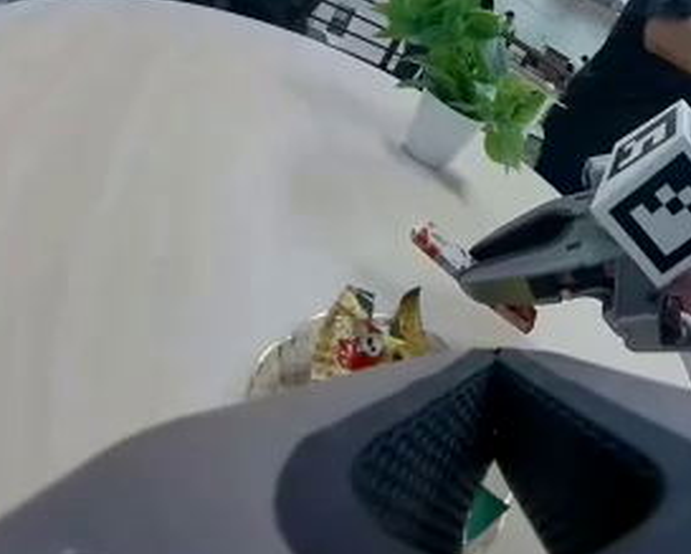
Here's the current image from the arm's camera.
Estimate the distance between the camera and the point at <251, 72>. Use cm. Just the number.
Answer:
52.3
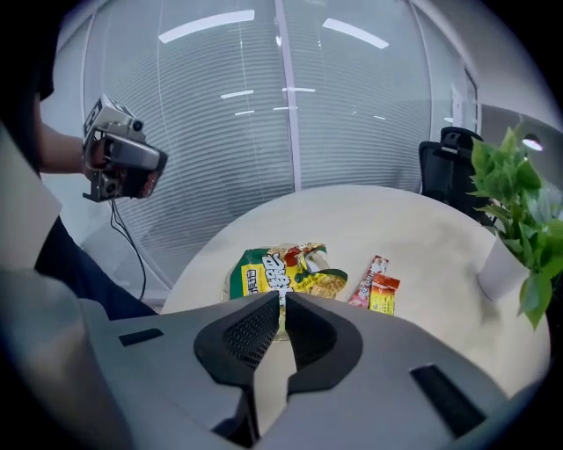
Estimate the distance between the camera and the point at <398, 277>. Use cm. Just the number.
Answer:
17.0
